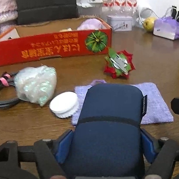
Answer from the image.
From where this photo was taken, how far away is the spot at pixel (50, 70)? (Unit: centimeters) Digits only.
24.3
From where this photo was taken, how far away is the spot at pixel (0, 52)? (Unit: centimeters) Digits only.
38.4
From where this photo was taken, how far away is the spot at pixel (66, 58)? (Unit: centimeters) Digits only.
41.7
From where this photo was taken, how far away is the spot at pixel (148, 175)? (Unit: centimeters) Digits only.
6.0
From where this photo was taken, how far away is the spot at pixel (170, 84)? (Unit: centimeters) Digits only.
29.2
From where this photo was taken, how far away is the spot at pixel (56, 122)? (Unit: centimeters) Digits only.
22.3
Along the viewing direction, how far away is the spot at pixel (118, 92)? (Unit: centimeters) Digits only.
17.0
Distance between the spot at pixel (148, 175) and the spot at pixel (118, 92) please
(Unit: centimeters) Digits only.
11.5
